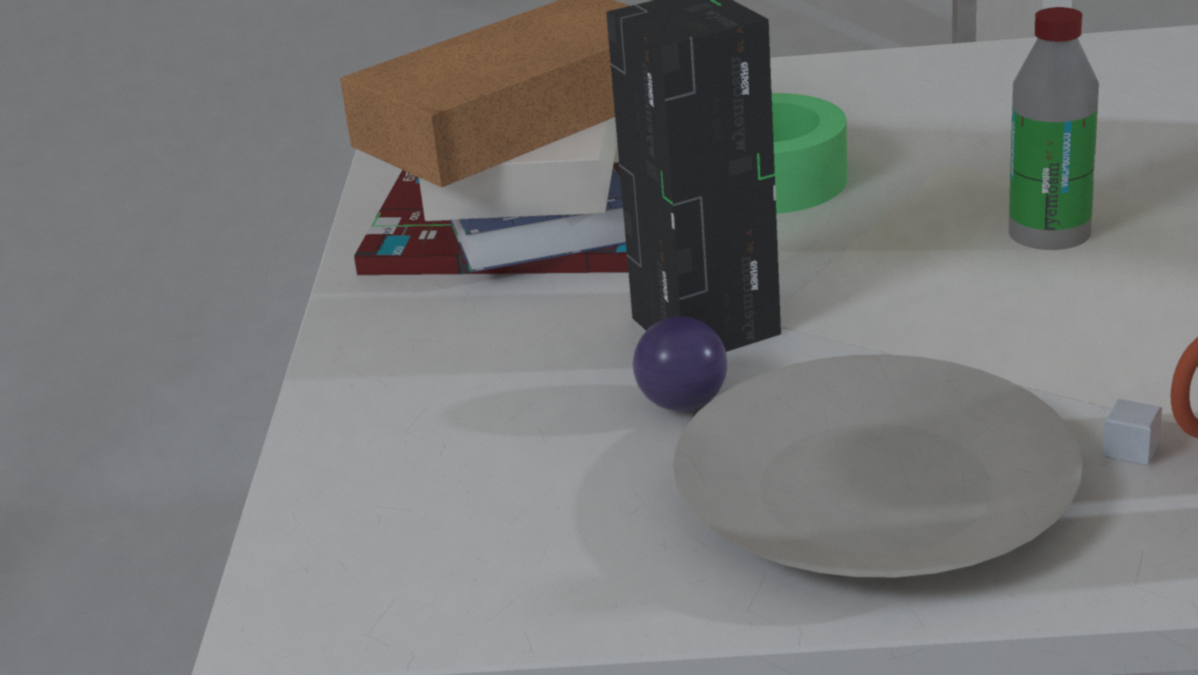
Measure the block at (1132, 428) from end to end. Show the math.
True span ~ 3.3 cm
Endpoints: (1126, 461), (1137, 403)
Span in pixels = sqrt((1137 - 1126)**2 + (461 - 403)**2) = 59 px
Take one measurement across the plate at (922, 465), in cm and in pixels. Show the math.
True span ~ 21.9 cm
Endpoints: (673, 465), (1082, 465)
Span in pixels = 1082 - 673 = 409 px
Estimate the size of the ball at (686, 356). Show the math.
True span ~ 5.5 cm
Endpoints: (646, 397), (713, 330)
Span in pixels = sqrt((713 - 646)**2 + (397 - 330)**2) = 95 px
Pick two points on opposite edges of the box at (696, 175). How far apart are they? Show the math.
True span ~ 9.9 cm
Endpoints: (620, 178), (774, 172)
Span in pixels = sqrt((774 - 620)**2 + (178 - 172)**2) = 154 px
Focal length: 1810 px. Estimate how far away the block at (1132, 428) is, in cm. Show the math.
Distance = focal length * true span / span in pixels = 1810 * 3.3 / 59 = 101.2 cm
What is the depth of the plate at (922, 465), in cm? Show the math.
Distance = focal length * true span / span in pixels = 1810 * 21.9 / 409 = 96.9 cm
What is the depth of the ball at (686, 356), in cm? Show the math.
Distance = focal length * true span / span in pixels = 1810 * 5.5 / 95 = 104.8 cm
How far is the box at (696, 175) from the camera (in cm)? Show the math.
Distance = focal length * true span / span in pixels = 1810 * 9.9 / 154 = 116.4 cm
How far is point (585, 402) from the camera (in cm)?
110.6
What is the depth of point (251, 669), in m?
0.907
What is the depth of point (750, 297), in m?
1.134
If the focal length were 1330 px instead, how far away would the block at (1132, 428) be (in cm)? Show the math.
Distance = focal length * true span / span in pixels = 1330 * 3.3 / 59 = 74.4 cm
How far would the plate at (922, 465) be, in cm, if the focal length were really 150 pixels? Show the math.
Distance = focal length * true span / span in pixels = 150 * 21.9 / 409 = 8.0 cm
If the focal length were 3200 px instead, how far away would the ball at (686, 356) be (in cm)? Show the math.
Distance = focal length * true span / span in pixels = 3200 * 5.5 / 95 = 185.3 cm
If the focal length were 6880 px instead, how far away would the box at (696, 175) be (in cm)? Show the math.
Distance = focal length * true span / span in pixels = 6880 * 9.9 / 154 = 442.3 cm
